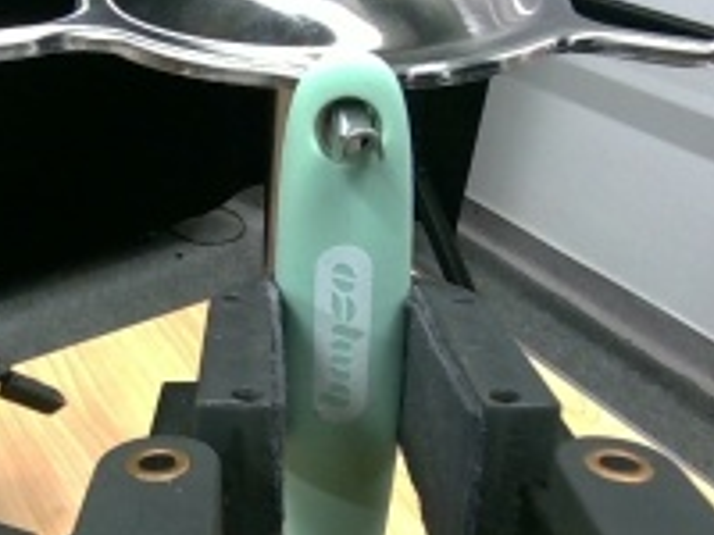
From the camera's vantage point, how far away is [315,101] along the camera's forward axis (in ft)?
0.290

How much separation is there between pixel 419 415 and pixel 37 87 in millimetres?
1488

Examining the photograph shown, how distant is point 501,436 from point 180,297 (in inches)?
65.75

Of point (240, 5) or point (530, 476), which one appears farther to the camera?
point (240, 5)

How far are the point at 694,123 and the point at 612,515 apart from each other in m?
1.633

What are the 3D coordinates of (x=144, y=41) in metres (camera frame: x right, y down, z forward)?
(-0.031, -0.034, 0.113)

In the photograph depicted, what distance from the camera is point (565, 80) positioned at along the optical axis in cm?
175.2

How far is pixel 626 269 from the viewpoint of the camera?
1.764 meters

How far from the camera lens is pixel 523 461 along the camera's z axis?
77 mm

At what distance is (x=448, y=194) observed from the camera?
6.599 feet

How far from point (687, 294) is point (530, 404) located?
5.658 feet

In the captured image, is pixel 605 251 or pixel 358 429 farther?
pixel 605 251

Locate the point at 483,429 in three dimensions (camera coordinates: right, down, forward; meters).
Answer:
(0.012, 0.015, 0.075)

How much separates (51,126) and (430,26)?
59.16 inches

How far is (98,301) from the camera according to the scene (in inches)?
65.52

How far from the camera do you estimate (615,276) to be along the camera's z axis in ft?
5.885

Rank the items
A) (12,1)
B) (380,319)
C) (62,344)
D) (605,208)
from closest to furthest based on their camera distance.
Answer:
(380,319) → (12,1) → (62,344) → (605,208)

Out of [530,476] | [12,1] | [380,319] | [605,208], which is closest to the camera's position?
[530,476]

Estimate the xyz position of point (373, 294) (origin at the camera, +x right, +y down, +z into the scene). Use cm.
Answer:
(0.2, 0.3, 9.8)

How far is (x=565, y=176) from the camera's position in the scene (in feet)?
5.973

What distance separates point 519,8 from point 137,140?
158.2 cm

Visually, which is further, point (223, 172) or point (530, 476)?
point (223, 172)

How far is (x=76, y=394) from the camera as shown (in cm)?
60.0
